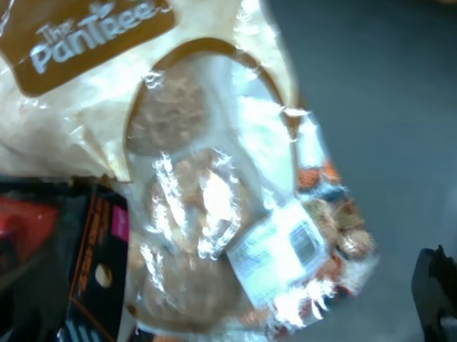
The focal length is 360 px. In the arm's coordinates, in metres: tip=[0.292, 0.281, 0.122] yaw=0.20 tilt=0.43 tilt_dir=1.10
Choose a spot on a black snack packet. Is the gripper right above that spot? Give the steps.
Black snack packet: pixel (20, 242)
Going straight down, the gripper lands at: (194, 197)
Gap right in the picture ≈ -0.073 m
Gap up in the picture ≈ -0.016 m
Picture right, in the arm's axes = (cos(yaw), sin(yaw)) = (cos(0.20), sin(0.20)) = (0.980, 0.199)
Picture up, in the arm's axes = (-sin(yaw), cos(yaw)) = (-0.199, 0.980)
Move = gap right · picture right + gap up · picture up = -0.073 · (0.980, 0.199) + (-0.016) · (-0.199, 0.980) = (-0.068, -0.030) m
Goal = tip + move = (0.292, 0.281) + (-0.068, -0.030) = (0.224, 0.251) m
Distance to move = √((-0.068)² + (-0.030)²) = 0.074 m
Lined up (within 0.02 m)? 0.074 ≥ 0.02, so no
